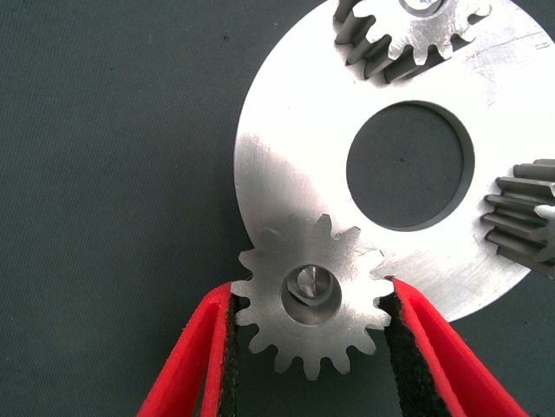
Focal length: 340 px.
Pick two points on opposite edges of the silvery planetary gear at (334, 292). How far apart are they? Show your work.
Real span ≈ 3.6 cm
Edge pixels: (248, 306), (391, 283)
Apparent span = sqrt((391 - 248)^2 + (306 - 283)^2) = 145 px
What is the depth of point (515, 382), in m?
0.158
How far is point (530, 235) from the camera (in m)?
0.112
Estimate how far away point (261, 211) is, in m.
0.134
